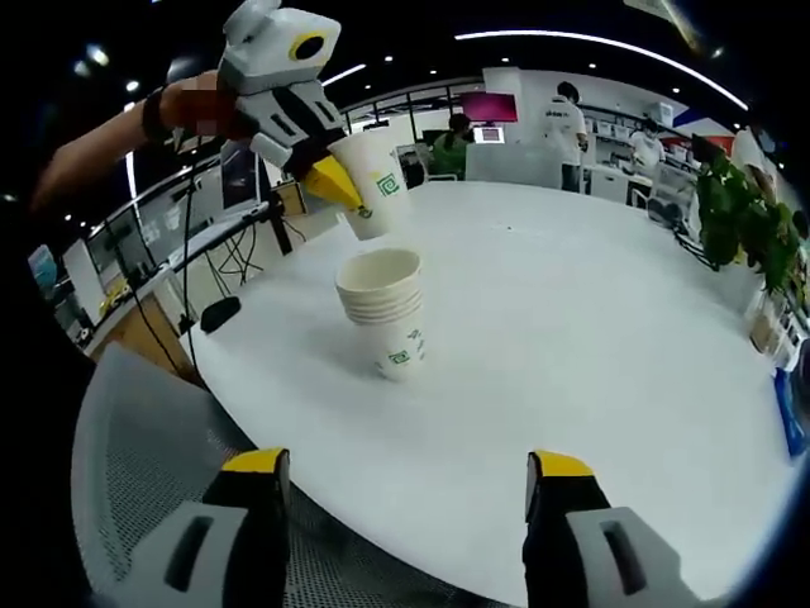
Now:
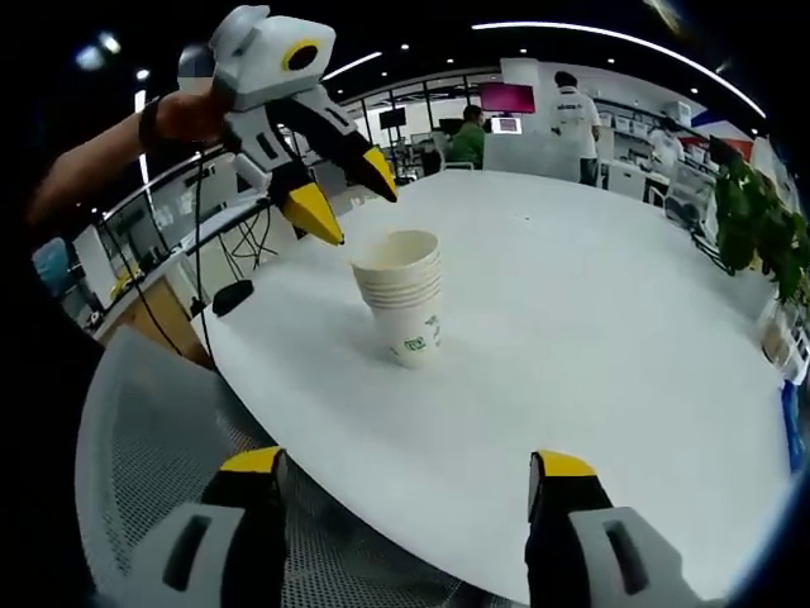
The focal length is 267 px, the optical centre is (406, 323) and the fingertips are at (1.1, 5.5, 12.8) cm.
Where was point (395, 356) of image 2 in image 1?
[380, 370]
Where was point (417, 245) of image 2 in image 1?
[397, 264]
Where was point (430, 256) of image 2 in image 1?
[411, 276]
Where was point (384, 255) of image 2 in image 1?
[365, 272]
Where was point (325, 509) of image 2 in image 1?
[320, 524]
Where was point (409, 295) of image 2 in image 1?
[391, 310]
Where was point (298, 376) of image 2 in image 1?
[285, 391]
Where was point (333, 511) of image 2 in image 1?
[327, 525]
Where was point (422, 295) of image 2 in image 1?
[403, 310]
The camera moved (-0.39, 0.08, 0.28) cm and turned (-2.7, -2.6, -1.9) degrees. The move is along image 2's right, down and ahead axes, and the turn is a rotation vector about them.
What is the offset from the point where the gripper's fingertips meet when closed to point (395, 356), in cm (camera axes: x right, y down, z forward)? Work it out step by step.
In image 1: (380, 370)
Lens distortion: small
With the camera's turn undone = (380, 370) rotated by (2.7, 2.6, 1.9) degrees = (391, 356)
Disparity in x = 391 - 395 = -4 px, too small to triangulate
Estimated depth ≈ 26.8 cm
Right of the camera = (x - centre x) × depth / focal length = (395 - 406) × 26.8 / 267 = -1.1 cm
Down from the camera = (y - centre y) × depth / focal length = (356 - 323) × 26.8 / 267 = 3.3 cm
From the fingertips = (right, down, depth) - fingertips = (-1.1, 3.3, 26.8) - (1.1, 5.5, 12.8) = (-2.2, -2.2, 14.0) cm
Would closing now pinch that exact spot? no
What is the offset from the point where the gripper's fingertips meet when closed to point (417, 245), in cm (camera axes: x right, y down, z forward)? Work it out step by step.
In image 1: (397, 264)
Lens distortion: small
With the camera's turn undone = (397, 264) rotated by (2.7, 2.6, 1.9) degrees = (411, 251)
Disparity in x = 411 - 417 = -6 px, too small to triangulate
Estimated depth ≈ 23.5 cm
Right of the camera ≈ 1.0 cm
Down from the camera ≈ -7.1 cm
From the fingertips = (right, down, depth) - fingertips = (1.0, -7.1, 23.5) - (1.1, 5.5, 12.8) = (-0.1, -12.6, 10.7) cm
Would closing now pinch that exact spot? no
